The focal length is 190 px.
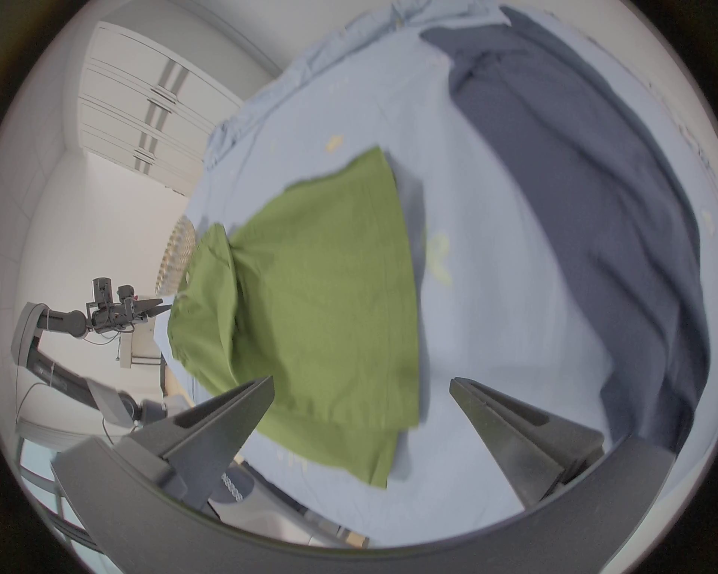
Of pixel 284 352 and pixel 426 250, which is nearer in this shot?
pixel 426 250

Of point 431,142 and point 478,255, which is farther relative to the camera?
point 431,142

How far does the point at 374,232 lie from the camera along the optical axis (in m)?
0.16

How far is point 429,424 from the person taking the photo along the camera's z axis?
11.1 cm

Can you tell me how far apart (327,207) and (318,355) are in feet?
0.46

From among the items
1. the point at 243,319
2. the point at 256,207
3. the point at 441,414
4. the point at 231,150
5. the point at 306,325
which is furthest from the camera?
the point at 231,150

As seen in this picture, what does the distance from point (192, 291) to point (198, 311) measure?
41mm

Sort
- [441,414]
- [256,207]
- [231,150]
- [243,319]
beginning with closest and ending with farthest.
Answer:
[441,414]
[243,319]
[256,207]
[231,150]

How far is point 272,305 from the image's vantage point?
8.16 inches

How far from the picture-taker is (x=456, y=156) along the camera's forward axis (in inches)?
5.53

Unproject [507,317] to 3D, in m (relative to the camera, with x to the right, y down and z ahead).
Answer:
(0.094, 0.019, 0.103)

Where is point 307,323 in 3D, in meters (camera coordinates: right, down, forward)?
(-0.049, 0.034, 0.178)

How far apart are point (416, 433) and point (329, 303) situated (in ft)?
0.41

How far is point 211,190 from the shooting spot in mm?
579

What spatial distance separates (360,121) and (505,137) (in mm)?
192

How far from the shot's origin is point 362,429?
0.13m

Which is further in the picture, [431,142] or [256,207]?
[256,207]

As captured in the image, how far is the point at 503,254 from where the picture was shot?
0.11 meters

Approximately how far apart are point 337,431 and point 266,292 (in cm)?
16.5

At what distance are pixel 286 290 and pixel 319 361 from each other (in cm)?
8.5

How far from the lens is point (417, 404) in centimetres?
11.4

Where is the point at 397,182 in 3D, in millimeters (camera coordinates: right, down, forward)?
(36, -97, 166)

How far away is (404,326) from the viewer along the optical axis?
0.13 meters
